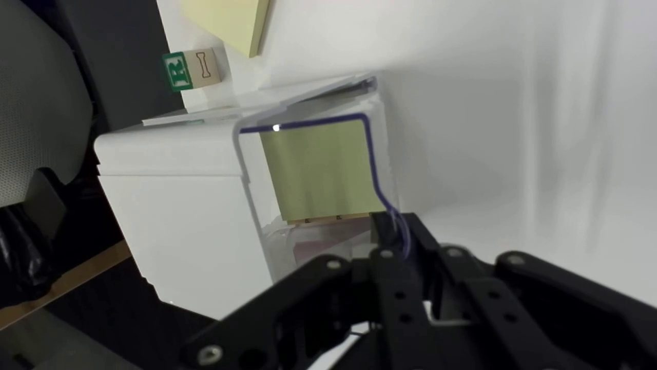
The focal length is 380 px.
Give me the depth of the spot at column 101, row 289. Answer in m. 2.570 metres
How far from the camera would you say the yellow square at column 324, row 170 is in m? 0.223 metres
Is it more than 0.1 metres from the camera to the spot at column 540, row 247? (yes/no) yes
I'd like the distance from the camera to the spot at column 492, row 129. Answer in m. 0.220 metres
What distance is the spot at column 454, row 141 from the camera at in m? 0.235 metres
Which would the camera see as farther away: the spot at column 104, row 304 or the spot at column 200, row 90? the spot at column 104, row 304
